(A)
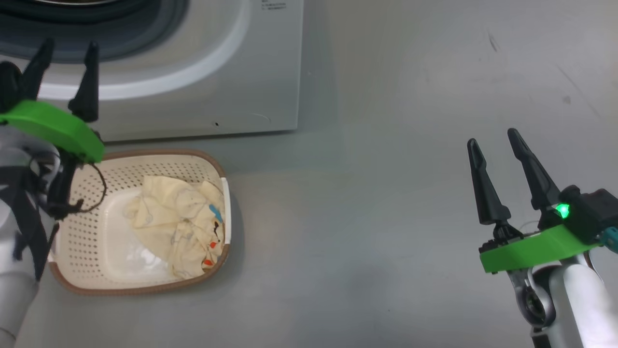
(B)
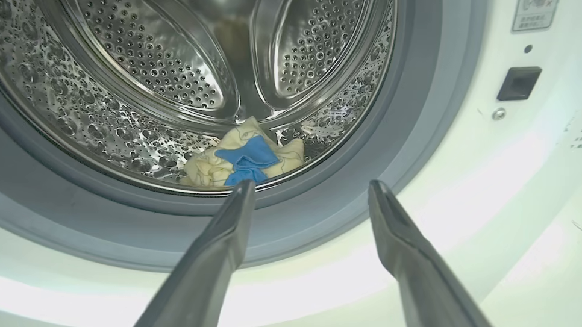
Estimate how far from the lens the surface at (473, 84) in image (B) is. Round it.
approximately 17 centimeters
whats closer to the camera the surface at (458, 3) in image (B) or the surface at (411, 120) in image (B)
the surface at (458, 3) in image (B)
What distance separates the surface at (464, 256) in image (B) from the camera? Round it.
approximately 27 centimeters
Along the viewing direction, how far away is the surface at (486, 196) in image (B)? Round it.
approximately 23 centimeters
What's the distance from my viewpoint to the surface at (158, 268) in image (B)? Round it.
approximately 27 centimeters
